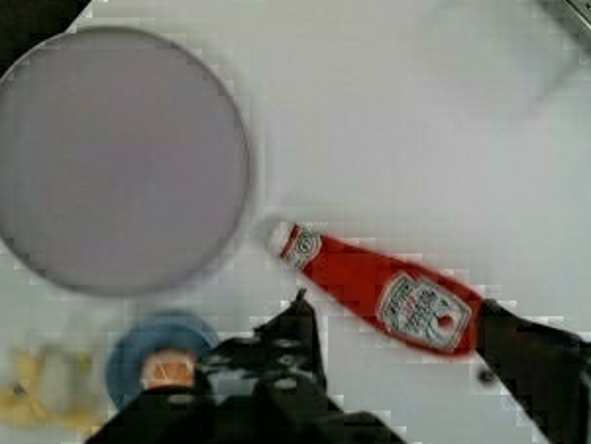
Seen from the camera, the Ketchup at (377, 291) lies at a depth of 52.7 cm.
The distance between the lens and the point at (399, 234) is 54.4 cm.
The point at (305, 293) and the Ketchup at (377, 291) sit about 6.7 cm from each other.
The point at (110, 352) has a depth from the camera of 54.1 cm.
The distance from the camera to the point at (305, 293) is 55.1 cm.
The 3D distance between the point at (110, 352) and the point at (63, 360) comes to 4.2 cm.
